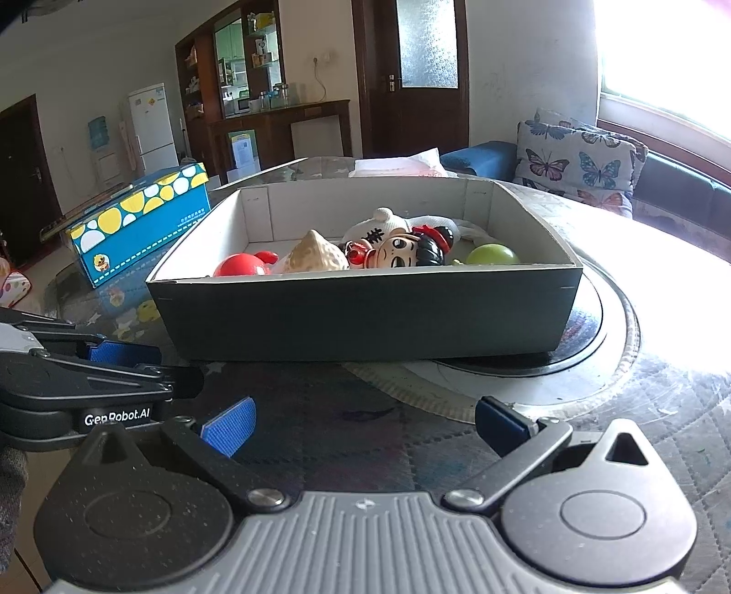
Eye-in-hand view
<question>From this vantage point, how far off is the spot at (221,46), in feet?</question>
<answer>9.2</answer>
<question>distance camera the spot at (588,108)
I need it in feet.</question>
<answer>4.1</answer>
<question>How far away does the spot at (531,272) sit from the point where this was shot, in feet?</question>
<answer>0.6</answer>
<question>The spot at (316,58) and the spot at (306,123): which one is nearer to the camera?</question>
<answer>spot at (316,58)</answer>
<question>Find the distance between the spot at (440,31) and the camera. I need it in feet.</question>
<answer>5.4</answer>
